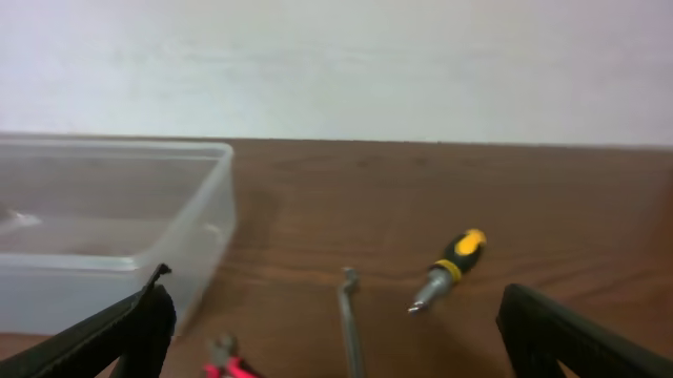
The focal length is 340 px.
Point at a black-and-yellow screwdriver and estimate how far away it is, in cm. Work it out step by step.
Pixel: (464, 251)
Edge pixels: (436, 263), (456, 283)
Apparent span = √((456 − 436)² + (283 − 263)²) = 28 px
Actual span ≈ 2.6 cm
Distance = focal length × actual span / apparent span = 340 × 2.6 / 28 = 31.6 cm
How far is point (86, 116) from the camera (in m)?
0.617
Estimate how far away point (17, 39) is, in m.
0.565
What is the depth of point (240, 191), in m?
0.470
